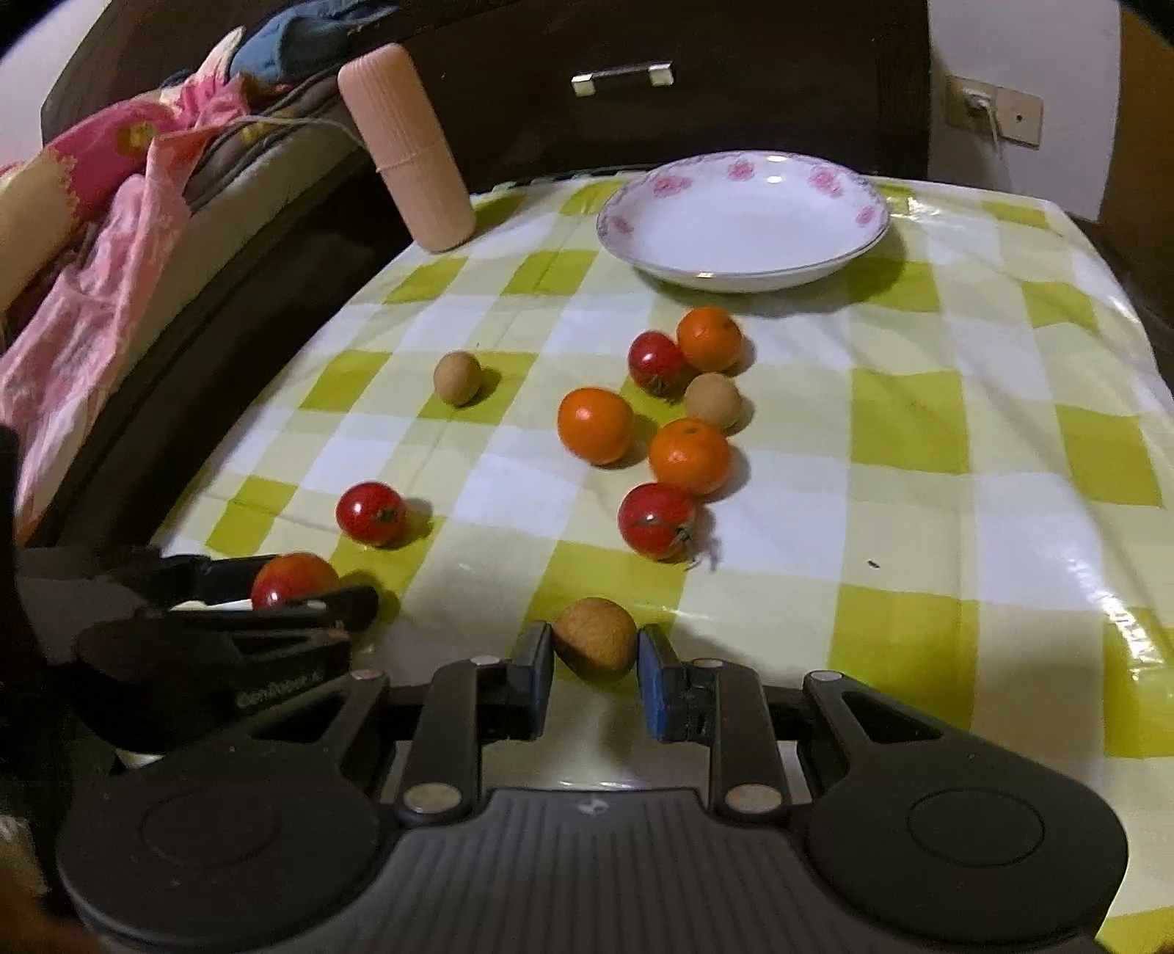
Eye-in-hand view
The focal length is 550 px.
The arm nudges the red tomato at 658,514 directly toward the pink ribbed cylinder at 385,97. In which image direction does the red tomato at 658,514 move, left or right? Left.
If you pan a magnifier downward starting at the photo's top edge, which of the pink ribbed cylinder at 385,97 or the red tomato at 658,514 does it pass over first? The pink ribbed cylinder.
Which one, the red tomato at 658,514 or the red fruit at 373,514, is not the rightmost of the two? The red fruit.
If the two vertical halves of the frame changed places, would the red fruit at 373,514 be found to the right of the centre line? Yes.
